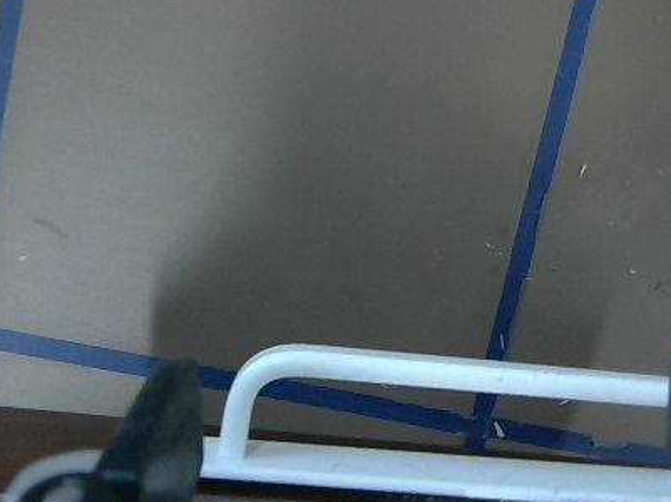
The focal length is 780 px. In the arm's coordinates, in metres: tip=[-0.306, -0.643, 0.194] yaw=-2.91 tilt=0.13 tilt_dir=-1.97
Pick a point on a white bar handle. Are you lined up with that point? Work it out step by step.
White bar handle: pixel (449, 372)
Where the gripper would land: (382, 218)
Gap right in the picture ≈ 0.012 m
Gap up in the picture ≈ -0.024 m
Picture right, in the arm's axes = (cos(yaw), sin(yaw)) = (cos(-2.91), sin(-2.91)) = (-0.973, -0.230)
Picture up, in the arm's axes = (-sin(yaw), cos(yaw)) = (0.230, -0.973)
Move = gap right × picture right + gap up × picture up = 0.012 × (-0.973, -0.230) + (-0.024) × (0.230, -0.973) = (-0.017, 0.021) m
Goal = tip + move = (-0.306, -0.643) + (-0.017, 0.021) = (-0.323, -0.622) m
Distance to move = √((-0.017)² + 0.021²) = 0.027 m
Lined up (within 0.02 m)? 0.027 ≥ 0.02, so no
